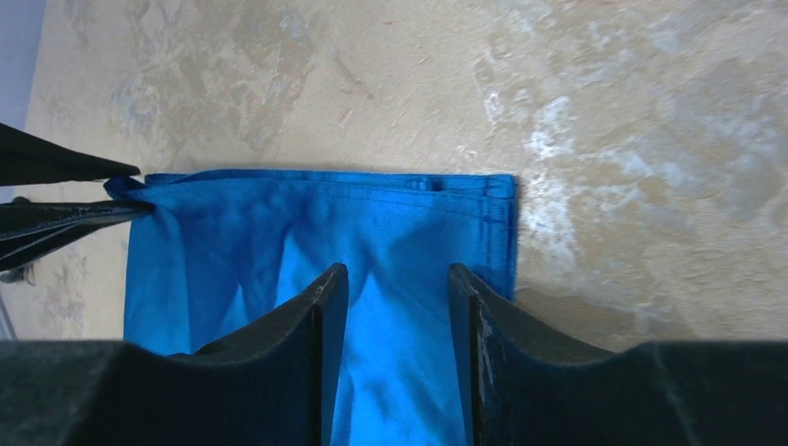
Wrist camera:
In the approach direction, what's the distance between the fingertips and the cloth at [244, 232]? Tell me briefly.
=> 56 mm ahead.
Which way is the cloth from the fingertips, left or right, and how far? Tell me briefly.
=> About 85 mm left.
